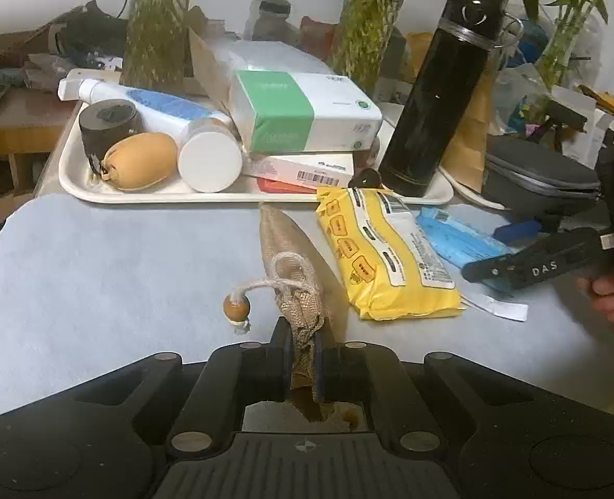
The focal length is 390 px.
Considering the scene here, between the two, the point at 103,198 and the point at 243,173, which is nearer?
the point at 103,198

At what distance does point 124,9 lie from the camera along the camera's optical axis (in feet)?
2.347

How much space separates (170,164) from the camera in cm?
30.1

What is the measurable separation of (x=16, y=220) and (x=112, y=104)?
14.7 centimetres

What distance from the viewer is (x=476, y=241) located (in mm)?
369

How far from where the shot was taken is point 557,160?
1.551 ft

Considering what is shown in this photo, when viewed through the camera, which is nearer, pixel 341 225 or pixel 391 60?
pixel 341 225

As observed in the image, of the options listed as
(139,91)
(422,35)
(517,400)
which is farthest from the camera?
(422,35)

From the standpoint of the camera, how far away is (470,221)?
0.426m

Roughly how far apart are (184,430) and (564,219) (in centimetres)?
55.7

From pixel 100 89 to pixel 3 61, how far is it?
0.554m

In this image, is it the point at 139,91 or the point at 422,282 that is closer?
the point at 422,282

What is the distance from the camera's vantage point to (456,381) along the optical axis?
0.081 metres

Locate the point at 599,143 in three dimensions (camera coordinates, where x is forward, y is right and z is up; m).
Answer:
(0.538, 0.540, 0.189)

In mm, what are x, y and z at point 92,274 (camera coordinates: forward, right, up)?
(237, -148, -18)

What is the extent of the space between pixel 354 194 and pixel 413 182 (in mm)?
129

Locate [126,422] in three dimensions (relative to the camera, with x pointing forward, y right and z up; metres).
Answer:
(0.061, -0.034, -0.033)

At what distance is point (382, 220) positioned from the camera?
316 millimetres

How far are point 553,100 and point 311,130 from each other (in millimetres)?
516

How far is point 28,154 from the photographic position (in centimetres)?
54.2

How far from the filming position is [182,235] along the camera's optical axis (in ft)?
0.938

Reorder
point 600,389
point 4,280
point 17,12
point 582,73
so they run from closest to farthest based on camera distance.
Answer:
point 4,280, point 600,389, point 17,12, point 582,73

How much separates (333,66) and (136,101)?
25.0 centimetres
